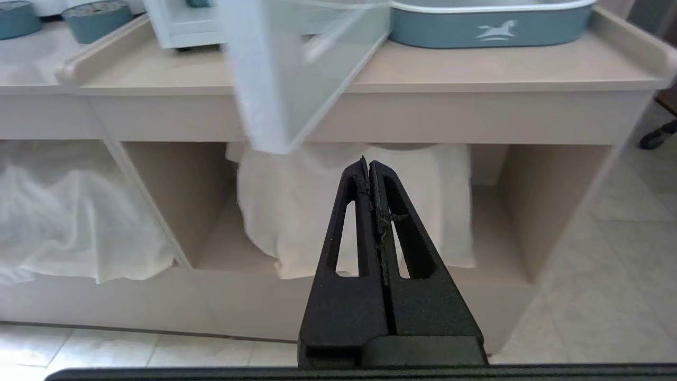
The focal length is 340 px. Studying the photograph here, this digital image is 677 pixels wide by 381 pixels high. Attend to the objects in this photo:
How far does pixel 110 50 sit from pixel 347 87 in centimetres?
42.3

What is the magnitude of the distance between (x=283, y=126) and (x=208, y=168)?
2.221 feet

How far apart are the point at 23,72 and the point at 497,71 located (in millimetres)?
756

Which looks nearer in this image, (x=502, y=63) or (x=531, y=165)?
(x=502, y=63)

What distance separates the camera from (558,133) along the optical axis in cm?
51.0

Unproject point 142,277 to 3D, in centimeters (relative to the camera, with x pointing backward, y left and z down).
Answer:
(-87.0, 50.4, 22.2)

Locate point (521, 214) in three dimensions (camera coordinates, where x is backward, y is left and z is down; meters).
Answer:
(-0.835, -0.443, 0.059)

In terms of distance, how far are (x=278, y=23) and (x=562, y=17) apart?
0.467 metres

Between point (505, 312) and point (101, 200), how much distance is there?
1.040 m

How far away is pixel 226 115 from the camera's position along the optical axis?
20.93 inches

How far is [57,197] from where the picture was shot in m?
0.846

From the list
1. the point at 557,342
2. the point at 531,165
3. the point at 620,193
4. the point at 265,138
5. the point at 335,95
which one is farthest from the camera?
the point at 620,193

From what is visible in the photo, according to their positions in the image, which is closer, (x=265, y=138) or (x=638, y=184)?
(x=265, y=138)

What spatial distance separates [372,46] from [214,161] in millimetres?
603

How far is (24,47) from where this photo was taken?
0.673 m

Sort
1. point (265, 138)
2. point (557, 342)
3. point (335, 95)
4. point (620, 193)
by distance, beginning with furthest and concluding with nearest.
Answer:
point (620, 193), point (557, 342), point (335, 95), point (265, 138)

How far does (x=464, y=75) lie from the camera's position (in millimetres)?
477

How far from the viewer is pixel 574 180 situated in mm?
619

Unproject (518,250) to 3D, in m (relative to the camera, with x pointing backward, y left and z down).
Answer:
(-0.844, -0.439, 0.148)

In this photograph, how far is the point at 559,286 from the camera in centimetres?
118.8

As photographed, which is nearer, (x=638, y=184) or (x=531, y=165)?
(x=531, y=165)

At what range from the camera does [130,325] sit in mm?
1115

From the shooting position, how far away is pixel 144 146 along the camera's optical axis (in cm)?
66.8
